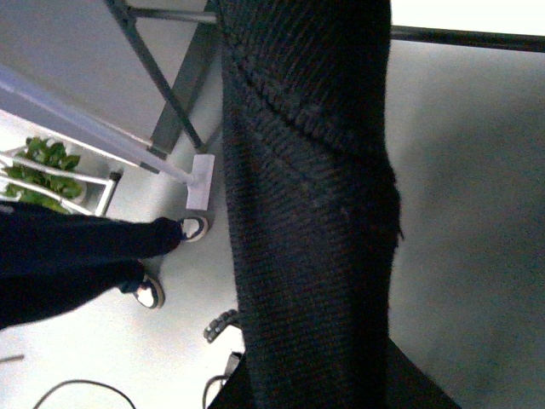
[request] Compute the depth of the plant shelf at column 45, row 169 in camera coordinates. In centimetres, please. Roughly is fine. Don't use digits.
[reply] one hundred thirty-two centimetres
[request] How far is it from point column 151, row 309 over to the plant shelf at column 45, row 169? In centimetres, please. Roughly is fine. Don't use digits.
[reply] sixty-nine centimetres
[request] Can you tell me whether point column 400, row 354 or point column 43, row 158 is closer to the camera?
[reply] point column 400, row 354
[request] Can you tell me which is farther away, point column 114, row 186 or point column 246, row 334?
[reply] point column 114, row 186
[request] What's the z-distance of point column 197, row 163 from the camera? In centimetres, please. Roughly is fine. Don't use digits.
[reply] one hundred thirty centimetres
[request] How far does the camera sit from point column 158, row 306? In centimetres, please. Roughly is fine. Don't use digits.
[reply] one hundred twenty-nine centimetres
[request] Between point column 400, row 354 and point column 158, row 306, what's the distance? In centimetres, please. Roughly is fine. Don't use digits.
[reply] one hundred thirty-five centimetres
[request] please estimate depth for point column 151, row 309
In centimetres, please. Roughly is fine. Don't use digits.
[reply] one hundred thirty-one centimetres
